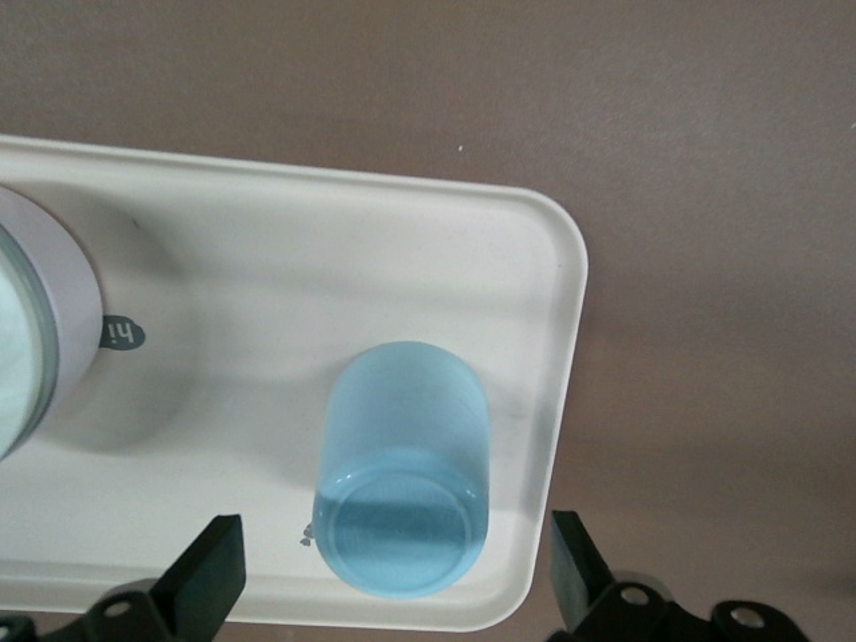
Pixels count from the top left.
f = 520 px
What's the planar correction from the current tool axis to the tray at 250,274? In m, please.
0.067 to the left / 0.079 up
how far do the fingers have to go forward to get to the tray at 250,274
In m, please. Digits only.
0.062
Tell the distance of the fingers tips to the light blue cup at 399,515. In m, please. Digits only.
0.013
